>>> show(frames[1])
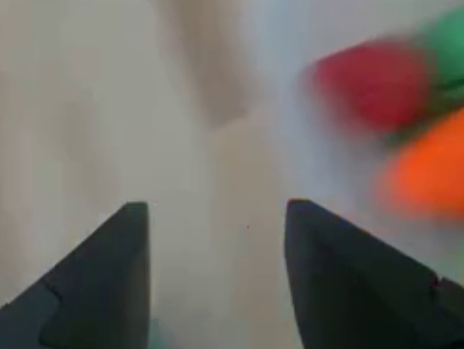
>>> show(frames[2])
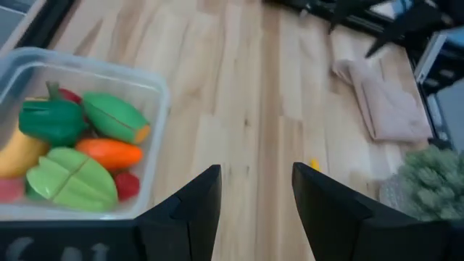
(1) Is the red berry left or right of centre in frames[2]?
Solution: Left.
